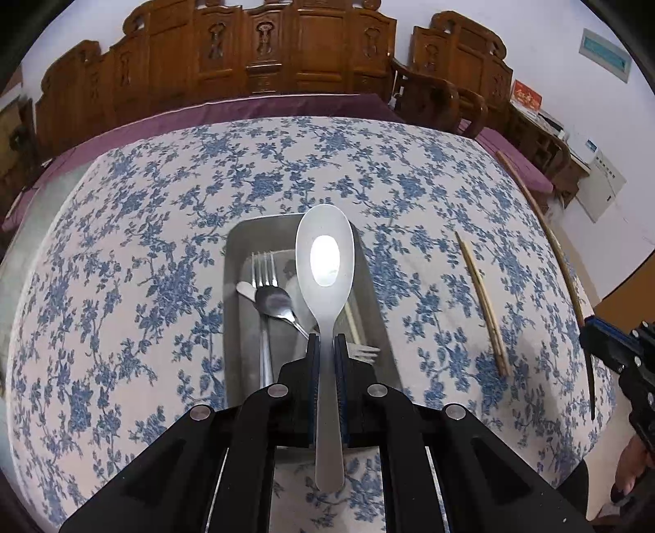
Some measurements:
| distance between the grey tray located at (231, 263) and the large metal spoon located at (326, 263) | 12.2 centimeters |
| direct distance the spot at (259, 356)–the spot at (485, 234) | 36.4 centimeters |
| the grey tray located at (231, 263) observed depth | 22.1 centimeters |
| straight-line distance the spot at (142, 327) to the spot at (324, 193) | 28.6 centimeters |
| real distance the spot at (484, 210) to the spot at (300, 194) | 32.3 centimeters |
